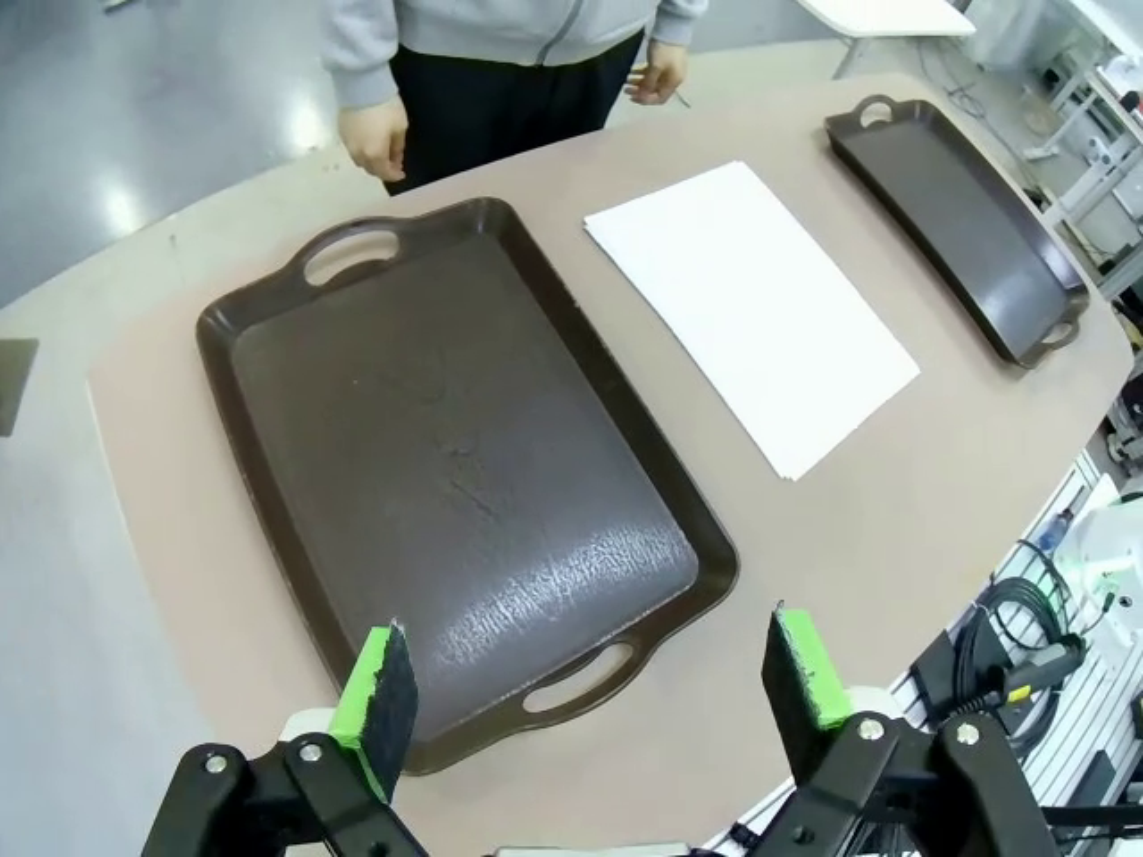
- the dark brown handled tray at x=458, y=468 depth estimate: 0.47 m
- true width of the dark brown handled tray at x=458, y=468: 0.29 m
- camera depth of the paper at x=779, y=331: 0.57 m
